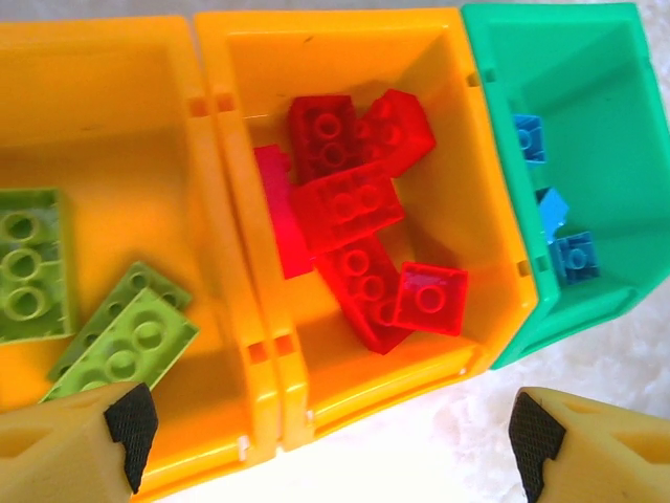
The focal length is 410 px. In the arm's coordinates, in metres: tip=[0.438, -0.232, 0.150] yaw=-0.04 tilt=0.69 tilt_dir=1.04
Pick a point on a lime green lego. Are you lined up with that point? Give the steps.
Lime green lego: pixel (140, 277)
Going straight down, the gripper lands at: (275, 373)
Offset right in the picture ≈ -0.051 m
Offset up in the picture ≈ 0.037 m
Picture right, in the arm's axes = (cos(yaw), sin(yaw)) = (cos(-0.04), sin(-0.04)) = (0.999, -0.040)
Picture up, in the arm's axes = (-sin(yaw), cos(yaw)) = (0.040, 0.999)
Move = offset right × picture right + offset up × picture up = -0.051 × (0.999, -0.040) + 0.037 × (0.040, 0.999) = (-0.049, 0.039) m
Goal = tip + move = (0.438, -0.232) + (-0.049, 0.039) = (0.389, -0.193) m
Distance to move = √((-0.049)² + 0.039²) = 0.063 m
Lined up (within 0.02 m)? 0.063 ≥ 0.02, so no
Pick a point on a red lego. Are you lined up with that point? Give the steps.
Red lego: pixel (431, 298)
Going straight down, the gripper lands at: (275, 373)
Offset right in the picture ≈ 0.084 m
Offset up in the picture ≈ 0.028 m
Picture right, in the arm's axes = (cos(yaw), sin(yaw)) = (cos(-0.04), sin(-0.04)) = (0.999, -0.040)
Picture up, in the arm's axes = (-sin(yaw), cos(yaw)) = (0.040, 0.999)
Move = offset right × picture right + offset up × picture up = 0.084 × (0.999, -0.040) + 0.028 × (0.040, 0.999) = (0.085, 0.025) m
Goal = tip + move = (0.438, -0.232) + (0.085, 0.025) = (0.523, -0.207) m
Distance to move = √(0.085² + 0.025²) = 0.089 m
Lined up (within 0.02 m)? 0.089 ≥ 0.02, so no
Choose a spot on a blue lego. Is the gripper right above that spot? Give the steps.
Blue lego: pixel (573, 252)
Going straight down, the gripper lands at: (275, 373)
Offset right in the picture ≈ 0.206 m
Offset up in the picture ≈ 0.060 m
Picture right, in the arm's axes = (cos(yaw), sin(yaw)) = (cos(-0.04), sin(-0.04)) = (0.999, -0.040)
Picture up, in the arm's axes = (-sin(yaw), cos(yaw)) = (0.040, 0.999)
Move = offset right × picture right + offset up × picture up = 0.206 × (0.999, -0.040) + 0.060 × (0.040, 0.999) = (0.208, 0.052) m
Goal = tip + move = (0.438, -0.232) + (0.208, 0.052) = (0.646, -0.180) m
Distance to move = √(0.208² + 0.052²) = 0.214 m
Lined up (within 0.02 m)? 0.214 ≥ 0.02, so no
